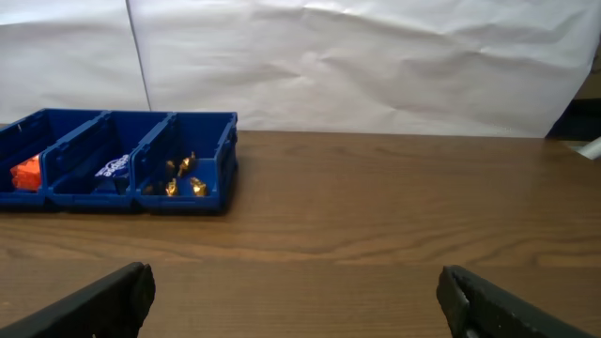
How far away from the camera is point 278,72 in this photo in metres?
0.56

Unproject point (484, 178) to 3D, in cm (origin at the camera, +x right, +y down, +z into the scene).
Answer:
(29.7, 1.1, 49.0)

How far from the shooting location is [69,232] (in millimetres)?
354

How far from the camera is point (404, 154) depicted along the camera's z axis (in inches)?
21.92

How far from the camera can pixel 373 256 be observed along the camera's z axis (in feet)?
1.11

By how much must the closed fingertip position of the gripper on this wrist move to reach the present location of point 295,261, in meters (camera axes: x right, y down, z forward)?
(-0.004, 0.065, 0.229)

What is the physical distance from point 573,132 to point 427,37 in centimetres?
53.0

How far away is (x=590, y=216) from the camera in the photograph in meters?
0.41

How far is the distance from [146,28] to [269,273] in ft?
1.53

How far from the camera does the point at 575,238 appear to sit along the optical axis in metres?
0.37

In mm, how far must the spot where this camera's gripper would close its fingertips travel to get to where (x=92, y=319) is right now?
56

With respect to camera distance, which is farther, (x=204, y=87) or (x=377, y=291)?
(x=204, y=87)

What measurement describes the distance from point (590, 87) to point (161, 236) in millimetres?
936

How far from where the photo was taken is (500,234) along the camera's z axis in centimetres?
37.5

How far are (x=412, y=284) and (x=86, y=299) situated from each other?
299 millimetres

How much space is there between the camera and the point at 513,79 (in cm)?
56.8

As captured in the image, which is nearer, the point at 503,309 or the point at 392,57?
the point at 503,309

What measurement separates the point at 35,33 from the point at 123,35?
153 millimetres

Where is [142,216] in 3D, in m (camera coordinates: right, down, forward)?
(-0.195, 0.056, 0.382)

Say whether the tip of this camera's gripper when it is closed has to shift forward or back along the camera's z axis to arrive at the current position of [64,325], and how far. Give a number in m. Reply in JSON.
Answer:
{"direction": "back", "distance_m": 0.037}

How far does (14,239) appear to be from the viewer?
34.1 cm

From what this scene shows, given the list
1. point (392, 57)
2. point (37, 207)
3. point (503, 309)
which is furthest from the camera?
point (392, 57)

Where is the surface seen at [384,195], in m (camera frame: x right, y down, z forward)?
(0.122, 0.034, 0.439)

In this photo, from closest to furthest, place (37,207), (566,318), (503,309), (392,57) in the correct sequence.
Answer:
(503,309) < (566,318) < (37,207) < (392,57)

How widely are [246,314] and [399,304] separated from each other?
141mm

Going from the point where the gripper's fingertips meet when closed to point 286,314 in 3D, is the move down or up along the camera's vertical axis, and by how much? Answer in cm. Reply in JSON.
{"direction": "down", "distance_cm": 9.7}

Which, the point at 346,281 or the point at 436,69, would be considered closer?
the point at 346,281
